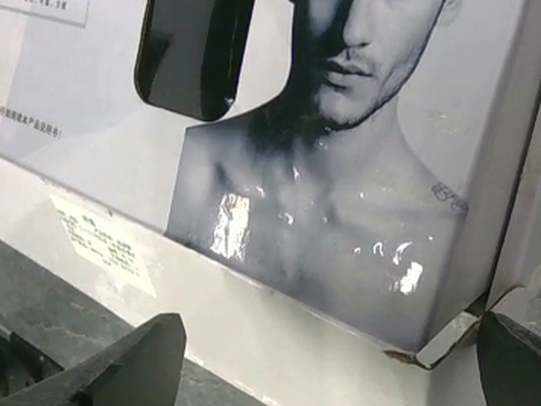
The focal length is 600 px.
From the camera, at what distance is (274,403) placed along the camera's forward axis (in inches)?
6.86

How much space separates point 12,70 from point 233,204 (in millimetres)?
127

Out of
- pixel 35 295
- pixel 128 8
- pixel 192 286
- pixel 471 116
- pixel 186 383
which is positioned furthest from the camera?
pixel 35 295

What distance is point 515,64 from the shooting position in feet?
0.383

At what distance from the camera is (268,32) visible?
155mm

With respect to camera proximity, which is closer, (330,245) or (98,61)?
(330,245)

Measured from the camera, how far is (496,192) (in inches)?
4.99

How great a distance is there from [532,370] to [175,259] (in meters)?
0.107

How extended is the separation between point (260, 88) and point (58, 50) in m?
0.100

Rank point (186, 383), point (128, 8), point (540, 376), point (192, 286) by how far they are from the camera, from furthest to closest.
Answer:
1. point (186, 383)
2. point (128, 8)
3. point (192, 286)
4. point (540, 376)

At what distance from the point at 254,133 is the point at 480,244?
0.064 m

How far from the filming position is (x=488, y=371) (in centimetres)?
13.1

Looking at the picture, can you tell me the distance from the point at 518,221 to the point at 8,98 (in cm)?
19.5

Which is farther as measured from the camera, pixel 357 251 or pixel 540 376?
pixel 357 251

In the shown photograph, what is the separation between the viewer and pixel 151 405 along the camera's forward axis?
0.124 meters

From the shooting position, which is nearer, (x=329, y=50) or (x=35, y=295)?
(x=329, y=50)

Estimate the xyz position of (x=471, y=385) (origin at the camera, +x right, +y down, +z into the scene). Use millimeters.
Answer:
(52, 47, 147)

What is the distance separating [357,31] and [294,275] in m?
0.060

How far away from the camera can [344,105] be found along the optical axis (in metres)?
0.138

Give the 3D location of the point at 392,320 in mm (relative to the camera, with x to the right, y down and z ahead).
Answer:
(27, 26, 128)

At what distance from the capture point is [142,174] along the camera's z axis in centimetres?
18.6

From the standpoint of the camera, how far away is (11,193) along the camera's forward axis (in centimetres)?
25.4

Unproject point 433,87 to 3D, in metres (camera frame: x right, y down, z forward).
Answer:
(0.035, -0.024, 0.124)
